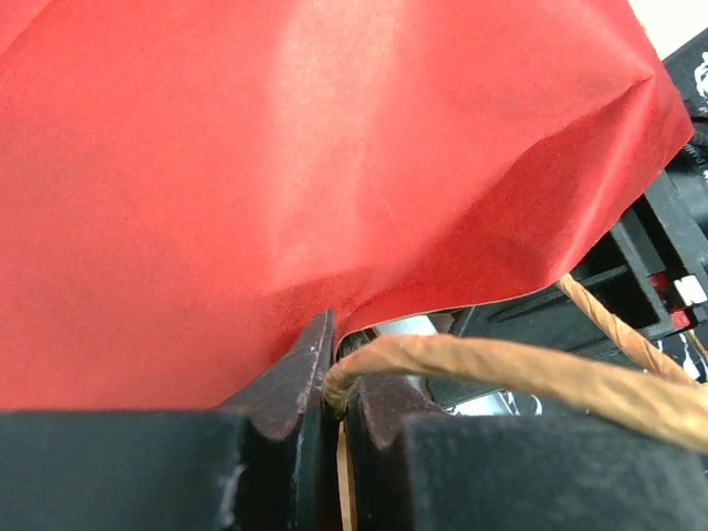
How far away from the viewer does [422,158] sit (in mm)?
151

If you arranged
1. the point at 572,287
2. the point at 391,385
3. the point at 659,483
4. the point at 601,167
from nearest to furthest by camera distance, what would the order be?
1. the point at 659,483
2. the point at 391,385
3. the point at 601,167
4. the point at 572,287

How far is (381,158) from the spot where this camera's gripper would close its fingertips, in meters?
0.055

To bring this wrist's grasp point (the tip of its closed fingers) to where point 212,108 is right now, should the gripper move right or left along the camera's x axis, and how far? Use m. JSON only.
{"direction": "left", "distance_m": 0.039}

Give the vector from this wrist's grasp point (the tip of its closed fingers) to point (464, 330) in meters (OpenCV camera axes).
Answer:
(0.046, 0.004, 0.027)

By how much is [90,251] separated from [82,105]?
0.048m

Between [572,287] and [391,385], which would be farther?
[572,287]

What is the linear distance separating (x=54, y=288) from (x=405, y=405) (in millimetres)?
126

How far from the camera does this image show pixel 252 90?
151 mm

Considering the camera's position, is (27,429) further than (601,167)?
No

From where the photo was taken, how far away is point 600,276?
0.171 meters

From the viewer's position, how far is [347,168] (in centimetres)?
15.0

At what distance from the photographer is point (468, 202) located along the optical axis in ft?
0.497

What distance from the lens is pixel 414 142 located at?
0.151m

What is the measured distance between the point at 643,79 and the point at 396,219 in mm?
82

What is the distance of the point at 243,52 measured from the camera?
5.96 inches

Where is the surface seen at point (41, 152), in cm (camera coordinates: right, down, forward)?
(-10.1, -3.7, 15.1)

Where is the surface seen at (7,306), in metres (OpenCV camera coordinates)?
(-0.111, 0.013, 0.149)

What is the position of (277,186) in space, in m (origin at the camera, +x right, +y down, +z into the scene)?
(-0.024, -0.025, 0.150)

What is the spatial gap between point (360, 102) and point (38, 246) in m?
0.113

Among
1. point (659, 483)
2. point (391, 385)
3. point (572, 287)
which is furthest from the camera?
point (572, 287)

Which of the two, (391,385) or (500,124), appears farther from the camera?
(500,124)

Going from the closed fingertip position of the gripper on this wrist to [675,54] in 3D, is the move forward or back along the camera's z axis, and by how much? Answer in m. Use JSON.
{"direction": "forward", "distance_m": 0.266}

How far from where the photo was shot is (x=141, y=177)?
15.1 centimetres

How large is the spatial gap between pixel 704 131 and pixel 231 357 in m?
0.194

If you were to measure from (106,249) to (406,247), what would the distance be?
0.312ft

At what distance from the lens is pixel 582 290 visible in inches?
6.55
